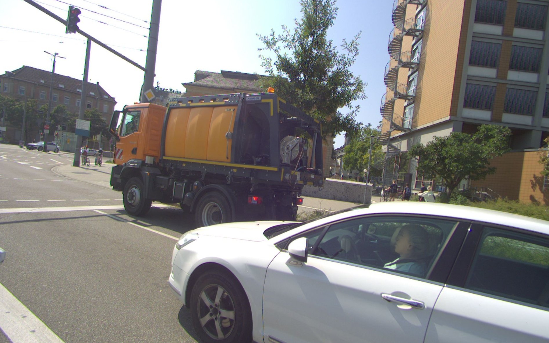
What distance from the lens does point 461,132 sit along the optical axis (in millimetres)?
25085

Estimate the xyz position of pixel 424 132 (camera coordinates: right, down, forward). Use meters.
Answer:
(15.76, -3.96, 30.27)

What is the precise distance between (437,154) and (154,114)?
2664 cm

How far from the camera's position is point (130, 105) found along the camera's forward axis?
27.2ft

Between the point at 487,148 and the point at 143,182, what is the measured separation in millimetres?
22454

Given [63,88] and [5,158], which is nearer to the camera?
[5,158]

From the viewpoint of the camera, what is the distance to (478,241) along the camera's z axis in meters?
1.71

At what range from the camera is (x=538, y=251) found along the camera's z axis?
168 cm

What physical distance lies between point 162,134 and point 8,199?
433cm

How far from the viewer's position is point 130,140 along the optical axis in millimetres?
8016

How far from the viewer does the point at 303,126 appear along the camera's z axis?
701 cm

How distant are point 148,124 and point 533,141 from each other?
102 ft

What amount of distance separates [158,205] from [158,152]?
279 centimetres

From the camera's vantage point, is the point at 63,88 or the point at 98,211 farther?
the point at 63,88

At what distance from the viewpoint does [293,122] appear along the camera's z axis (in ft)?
23.7

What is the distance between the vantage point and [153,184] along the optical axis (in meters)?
7.40

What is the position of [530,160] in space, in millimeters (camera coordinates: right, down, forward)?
(19060, -775, 21369)

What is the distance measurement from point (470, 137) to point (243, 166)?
2407 cm

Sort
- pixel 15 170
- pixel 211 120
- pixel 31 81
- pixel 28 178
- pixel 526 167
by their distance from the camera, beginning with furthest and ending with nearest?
pixel 31 81
pixel 526 167
pixel 15 170
pixel 28 178
pixel 211 120

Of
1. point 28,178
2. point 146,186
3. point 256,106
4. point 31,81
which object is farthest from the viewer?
point 31,81

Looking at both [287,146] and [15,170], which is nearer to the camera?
[287,146]

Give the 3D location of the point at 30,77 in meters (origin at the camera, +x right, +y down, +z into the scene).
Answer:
(-62.64, -23.22, 74.45)

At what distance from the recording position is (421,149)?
2501 cm
